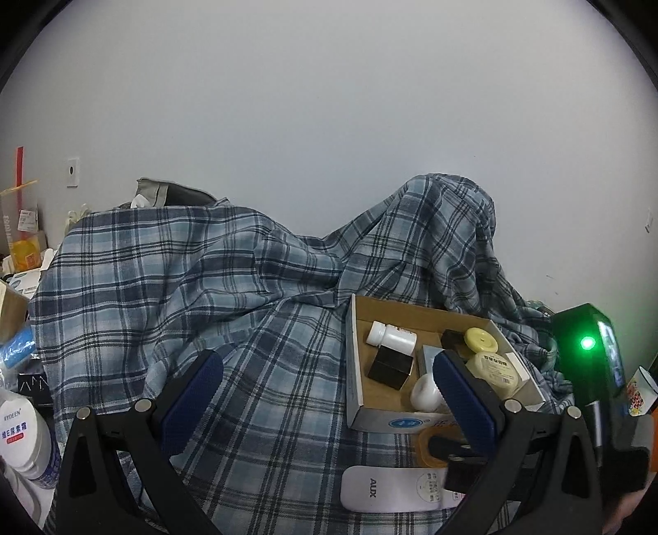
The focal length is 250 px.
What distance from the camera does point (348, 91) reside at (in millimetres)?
358

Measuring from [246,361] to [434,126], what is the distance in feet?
1.555

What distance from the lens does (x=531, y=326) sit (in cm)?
34.4

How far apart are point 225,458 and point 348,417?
0.112 m

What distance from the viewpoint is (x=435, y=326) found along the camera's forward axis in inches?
13.88

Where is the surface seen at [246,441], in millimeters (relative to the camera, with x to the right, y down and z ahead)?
(-67, 131, 165)

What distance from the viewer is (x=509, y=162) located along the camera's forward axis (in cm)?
38.5

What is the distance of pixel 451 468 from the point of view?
0.315 feet

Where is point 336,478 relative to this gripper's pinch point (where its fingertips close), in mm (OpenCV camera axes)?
(6, 120, 20)

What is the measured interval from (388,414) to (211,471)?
0.480ft

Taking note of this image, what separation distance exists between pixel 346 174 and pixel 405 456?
424mm

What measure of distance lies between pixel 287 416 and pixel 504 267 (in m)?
0.549

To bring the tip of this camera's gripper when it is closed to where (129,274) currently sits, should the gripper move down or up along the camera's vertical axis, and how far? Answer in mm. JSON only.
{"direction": "up", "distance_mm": 38}

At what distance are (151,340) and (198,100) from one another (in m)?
0.449

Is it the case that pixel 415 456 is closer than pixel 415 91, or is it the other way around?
pixel 415 456

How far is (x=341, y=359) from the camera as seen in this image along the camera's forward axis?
0.911 ft

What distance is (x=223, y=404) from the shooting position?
17.7 cm

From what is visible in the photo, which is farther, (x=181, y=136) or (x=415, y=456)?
(x=181, y=136)

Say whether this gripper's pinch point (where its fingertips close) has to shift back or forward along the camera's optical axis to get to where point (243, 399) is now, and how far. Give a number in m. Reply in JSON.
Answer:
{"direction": "forward", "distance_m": 0.063}

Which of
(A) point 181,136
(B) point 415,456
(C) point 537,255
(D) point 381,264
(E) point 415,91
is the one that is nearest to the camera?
(B) point 415,456

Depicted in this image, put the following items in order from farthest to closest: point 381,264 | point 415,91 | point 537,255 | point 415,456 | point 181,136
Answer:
1. point 537,255
2. point 181,136
3. point 415,91
4. point 381,264
5. point 415,456

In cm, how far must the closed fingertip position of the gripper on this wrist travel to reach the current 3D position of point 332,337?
17.4

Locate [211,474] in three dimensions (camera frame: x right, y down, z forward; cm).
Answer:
(-8.6, 14.4, 12.8)

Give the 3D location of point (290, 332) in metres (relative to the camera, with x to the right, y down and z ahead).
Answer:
(-0.042, 0.060, 0.271)

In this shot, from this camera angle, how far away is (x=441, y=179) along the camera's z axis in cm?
31.3

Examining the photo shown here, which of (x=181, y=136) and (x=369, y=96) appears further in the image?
(x=181, y=136)

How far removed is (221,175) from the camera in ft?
1.392
